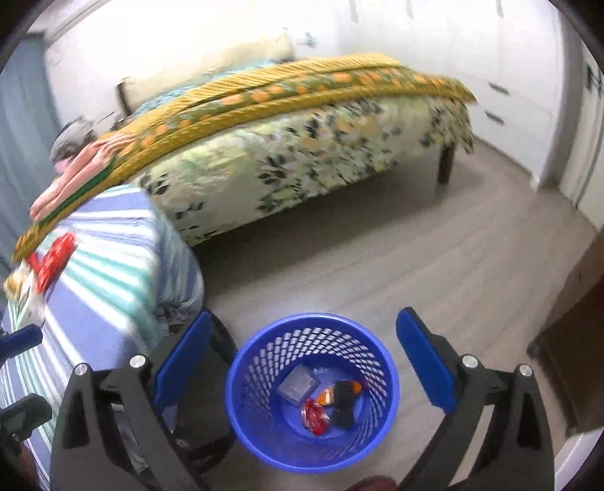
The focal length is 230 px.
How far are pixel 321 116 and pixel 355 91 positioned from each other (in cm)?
12.6

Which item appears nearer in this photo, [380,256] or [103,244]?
[103,244]

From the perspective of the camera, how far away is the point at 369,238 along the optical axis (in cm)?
78.0

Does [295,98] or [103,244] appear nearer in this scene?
[103,244]

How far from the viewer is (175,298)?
1.229 feet

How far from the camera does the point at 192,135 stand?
45.5cm

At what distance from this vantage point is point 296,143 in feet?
1.739

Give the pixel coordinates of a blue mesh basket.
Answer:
(241, 382)

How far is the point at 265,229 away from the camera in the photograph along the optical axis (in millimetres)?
871

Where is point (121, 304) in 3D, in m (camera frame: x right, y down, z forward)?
(-0.171, 0.052, 0.167)

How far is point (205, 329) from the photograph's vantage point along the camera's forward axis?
104 millimetres

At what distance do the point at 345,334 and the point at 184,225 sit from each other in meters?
0.462

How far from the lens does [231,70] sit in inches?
62.21

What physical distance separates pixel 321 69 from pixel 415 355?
1.077 meters

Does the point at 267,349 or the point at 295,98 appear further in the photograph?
the point at 295,98

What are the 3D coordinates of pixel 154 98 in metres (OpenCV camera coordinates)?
(-1.324, -1.354, 1.434)

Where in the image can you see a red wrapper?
(52,260)

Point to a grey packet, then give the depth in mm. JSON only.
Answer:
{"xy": [296, 385], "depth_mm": 457}

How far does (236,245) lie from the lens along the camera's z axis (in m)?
0.839

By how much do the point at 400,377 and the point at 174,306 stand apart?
538 mm

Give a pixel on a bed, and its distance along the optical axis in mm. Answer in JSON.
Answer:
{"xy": [302, 151], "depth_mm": 547}
